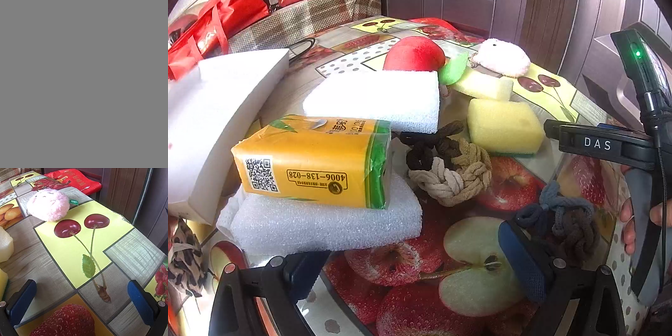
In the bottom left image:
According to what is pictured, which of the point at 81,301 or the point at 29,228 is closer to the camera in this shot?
the point at 81,301

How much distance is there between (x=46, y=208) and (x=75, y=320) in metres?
0.140

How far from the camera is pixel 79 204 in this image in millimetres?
193

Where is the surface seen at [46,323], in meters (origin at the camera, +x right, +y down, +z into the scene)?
(-0.036, 0.071, 0.086)

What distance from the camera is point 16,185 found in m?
0.278

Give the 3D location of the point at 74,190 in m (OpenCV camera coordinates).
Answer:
(-0.021, -0.141, 0.222)

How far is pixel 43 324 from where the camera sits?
0.085 metres

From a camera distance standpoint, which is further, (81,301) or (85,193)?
(85,193)

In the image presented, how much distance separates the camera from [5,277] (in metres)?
0.097

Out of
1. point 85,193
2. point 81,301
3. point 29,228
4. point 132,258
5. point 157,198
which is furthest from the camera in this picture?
point 85,193

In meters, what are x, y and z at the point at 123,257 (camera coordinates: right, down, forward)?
(0.050, 0.007, 0.131)

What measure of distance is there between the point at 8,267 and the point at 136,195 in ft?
1.062

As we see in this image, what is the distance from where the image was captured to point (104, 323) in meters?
0.089

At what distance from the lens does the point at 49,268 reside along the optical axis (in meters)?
0.121

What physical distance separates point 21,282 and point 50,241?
0.068 metres

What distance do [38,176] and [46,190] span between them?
0.913 ft

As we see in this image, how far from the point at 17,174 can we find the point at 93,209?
0.578m

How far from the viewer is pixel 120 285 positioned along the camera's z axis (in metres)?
0.111

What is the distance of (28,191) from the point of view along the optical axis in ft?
0.789

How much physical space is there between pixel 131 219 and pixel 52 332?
337 millimetres

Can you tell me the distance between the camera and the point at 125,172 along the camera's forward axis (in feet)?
0.729

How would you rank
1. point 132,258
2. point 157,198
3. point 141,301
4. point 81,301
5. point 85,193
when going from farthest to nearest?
1. point 85,193
2. point 157,198
3. point 132,258
4. point 81,301
5. point 141,301

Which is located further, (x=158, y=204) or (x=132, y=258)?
(x=158, y=204)
